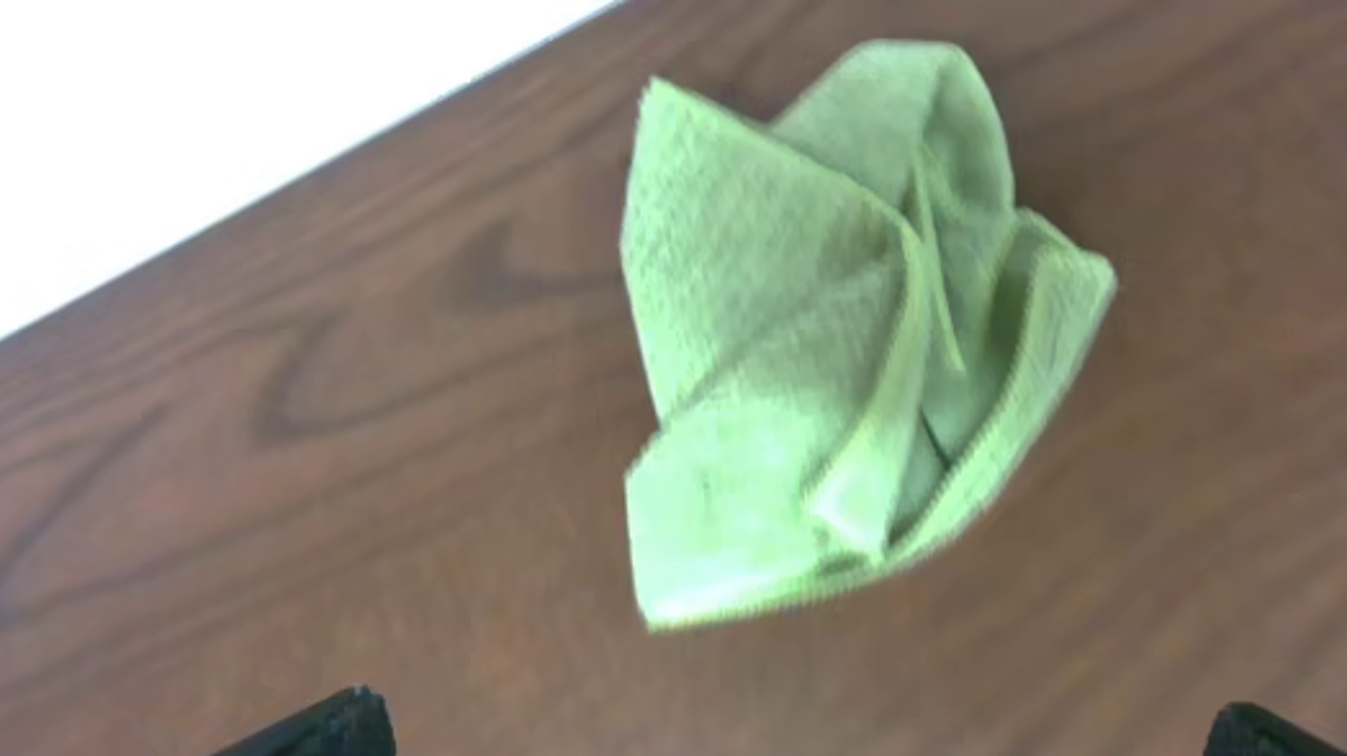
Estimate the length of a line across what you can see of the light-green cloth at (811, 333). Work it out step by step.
True span: about 13.8 cm
Endpoints: (640, 337), (1095, 327)
Span in the image = sqrt((1095 - 640)^2 + (337 - 327)^2) = 455 px
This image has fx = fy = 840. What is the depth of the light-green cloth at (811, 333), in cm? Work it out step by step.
Depth = focal length * true span / span in the image = 840 * 13.8 / 455 = 25.5 cm
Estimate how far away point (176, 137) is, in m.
0.316
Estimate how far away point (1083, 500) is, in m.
0.251
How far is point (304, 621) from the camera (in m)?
0.287
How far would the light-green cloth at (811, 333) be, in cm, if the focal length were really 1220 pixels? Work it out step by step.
Depth = focal length * true span / span in the image = 1220 * 13.8 / 455 = 37.0 cm
